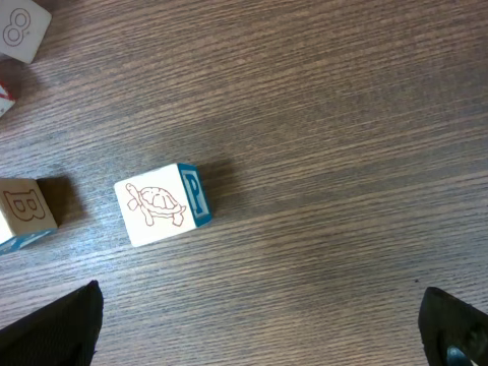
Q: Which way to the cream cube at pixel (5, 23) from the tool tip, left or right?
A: left
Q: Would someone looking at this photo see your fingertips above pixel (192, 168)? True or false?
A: false
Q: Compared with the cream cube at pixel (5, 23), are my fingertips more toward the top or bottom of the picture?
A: bottom
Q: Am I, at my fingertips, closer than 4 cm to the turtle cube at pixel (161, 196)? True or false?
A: false
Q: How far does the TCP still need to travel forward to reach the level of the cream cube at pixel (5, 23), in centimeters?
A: 10.3 cm
